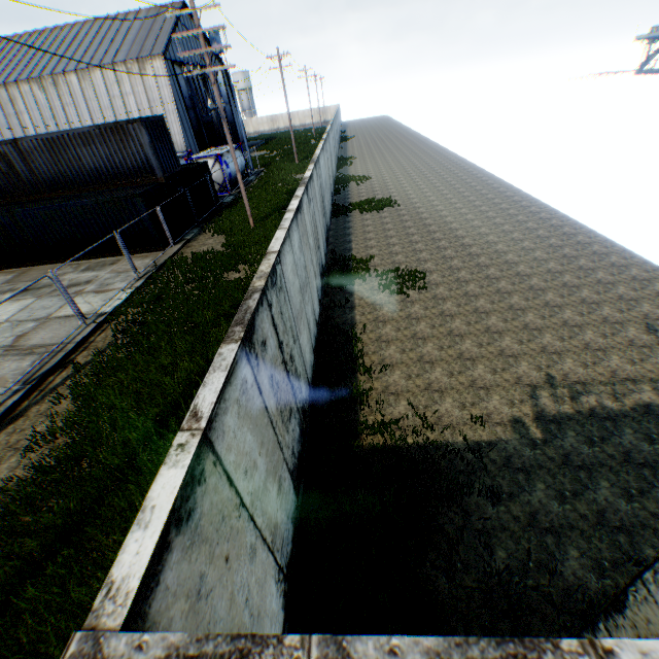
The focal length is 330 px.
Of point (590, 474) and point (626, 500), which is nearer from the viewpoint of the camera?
point (626, 500)

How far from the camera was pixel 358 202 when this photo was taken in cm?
2030

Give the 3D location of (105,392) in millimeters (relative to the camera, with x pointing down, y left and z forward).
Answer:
(1584, 5602, 8242)

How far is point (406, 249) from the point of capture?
14.3 meters

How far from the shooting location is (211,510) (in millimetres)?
2688

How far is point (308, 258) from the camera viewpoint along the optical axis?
8938mm

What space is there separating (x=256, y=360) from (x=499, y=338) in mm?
7210

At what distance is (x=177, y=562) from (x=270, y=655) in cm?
99

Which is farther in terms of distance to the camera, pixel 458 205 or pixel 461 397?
pixel 458 205

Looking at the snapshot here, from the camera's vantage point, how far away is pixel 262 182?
2953cm

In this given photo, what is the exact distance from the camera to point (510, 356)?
8.20m

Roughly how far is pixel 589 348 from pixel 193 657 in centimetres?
963

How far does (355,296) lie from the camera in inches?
458

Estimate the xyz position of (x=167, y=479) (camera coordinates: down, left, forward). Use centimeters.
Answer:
(107, 115, 234)

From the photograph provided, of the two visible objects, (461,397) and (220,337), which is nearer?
(461,397)

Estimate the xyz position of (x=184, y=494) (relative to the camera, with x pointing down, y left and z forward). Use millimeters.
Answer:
(1172, 1026, 2336)

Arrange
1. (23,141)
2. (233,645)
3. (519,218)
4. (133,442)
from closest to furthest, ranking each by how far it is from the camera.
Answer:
1. (233,645)
2. (133,442)
3. (519,218)
4. (23,141)

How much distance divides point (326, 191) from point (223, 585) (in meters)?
17.2

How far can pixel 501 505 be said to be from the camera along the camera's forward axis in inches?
215

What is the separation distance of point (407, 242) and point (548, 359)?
8543mm

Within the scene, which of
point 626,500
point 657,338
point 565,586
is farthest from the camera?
point 657,338

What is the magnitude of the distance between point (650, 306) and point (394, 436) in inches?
328

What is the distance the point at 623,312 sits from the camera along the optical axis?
899 cm
